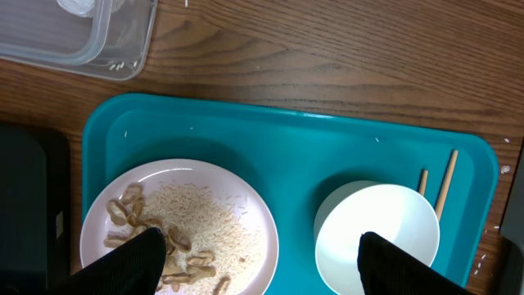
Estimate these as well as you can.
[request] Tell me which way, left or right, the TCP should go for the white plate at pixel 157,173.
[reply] Left, I think.
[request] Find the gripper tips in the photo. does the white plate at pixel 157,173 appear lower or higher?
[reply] The white plate at pixel 157,173 is higher in the photo.
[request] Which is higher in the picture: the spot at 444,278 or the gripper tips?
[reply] The gripper tips are higher in the picture.
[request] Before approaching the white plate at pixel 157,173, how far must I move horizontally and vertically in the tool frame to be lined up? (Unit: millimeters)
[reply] It's 100mm left and 60mm down in the gripper's frame.
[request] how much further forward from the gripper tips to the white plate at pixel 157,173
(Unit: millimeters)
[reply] Approximately 145mm.
